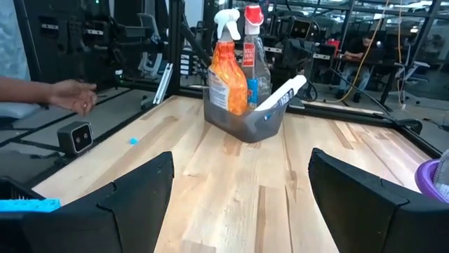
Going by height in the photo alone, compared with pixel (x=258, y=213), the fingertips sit higher.
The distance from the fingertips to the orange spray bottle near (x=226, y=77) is 16 inches.
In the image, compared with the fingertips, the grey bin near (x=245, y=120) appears higher.
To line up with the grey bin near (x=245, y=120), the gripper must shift right.
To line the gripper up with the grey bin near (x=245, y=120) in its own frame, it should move 2 inches to the right and 5 inches down.
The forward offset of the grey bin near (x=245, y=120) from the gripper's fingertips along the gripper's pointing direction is 15 inches.
